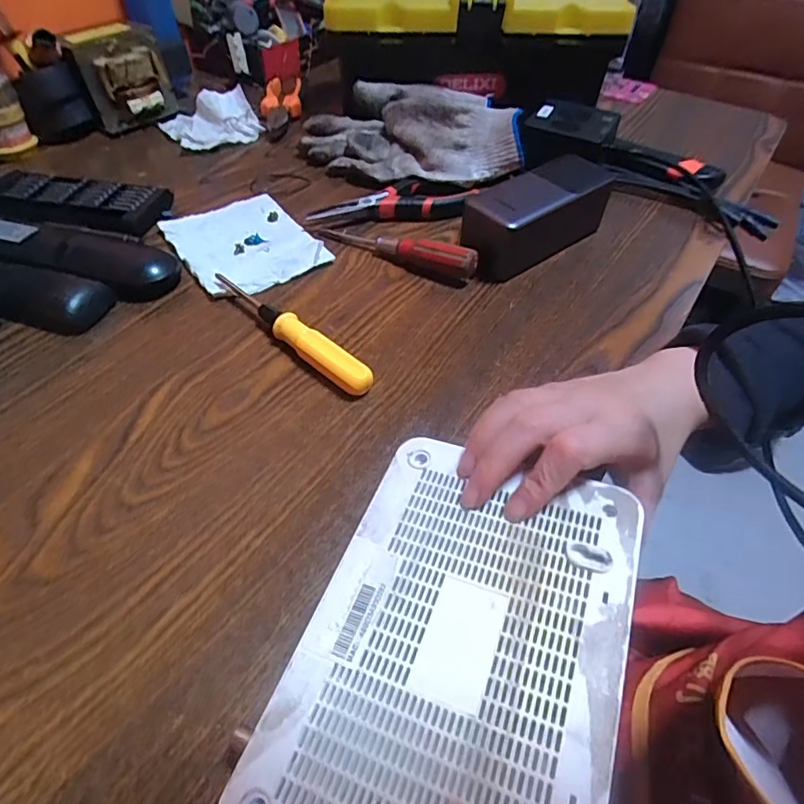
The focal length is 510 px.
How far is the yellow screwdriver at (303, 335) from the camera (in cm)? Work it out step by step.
Opposite edges: (215, 277), (370, 388)
Real size across the line of sight ≈ 13.1 cm
Size in the image = √((370 − 215)² + (388 − 277)²) = 191 px
Depth = focal length × real size / size in the image = 510 × 13.1 / 191 = 35.0 cm
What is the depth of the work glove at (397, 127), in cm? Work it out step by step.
Opposite edges: (298, 143), (522, 153)
Real size across the line of sight ≈ 21.9 cm
Size in the image = √((522 − 298)² + (153 − 143)²) = 224 px
Depth = focal length × real size / size in the image = 510 × 21.9 / 224 = 49.9 cm
